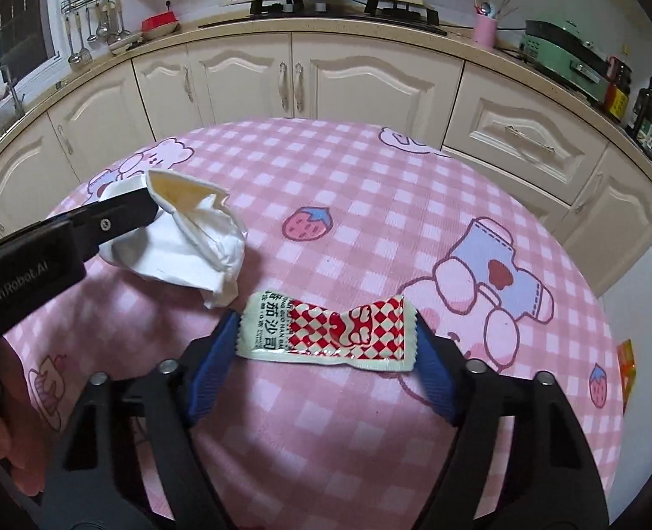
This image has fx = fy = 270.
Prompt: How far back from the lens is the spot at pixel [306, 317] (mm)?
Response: About 118 mm

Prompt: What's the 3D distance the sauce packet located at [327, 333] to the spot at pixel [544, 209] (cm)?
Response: About 72.0 cm

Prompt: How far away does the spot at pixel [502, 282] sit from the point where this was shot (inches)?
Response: About 5.3 in

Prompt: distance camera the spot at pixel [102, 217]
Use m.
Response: About 0.080 m

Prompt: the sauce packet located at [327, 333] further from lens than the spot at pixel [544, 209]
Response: No

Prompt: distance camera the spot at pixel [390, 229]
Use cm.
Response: About 15.6 cm

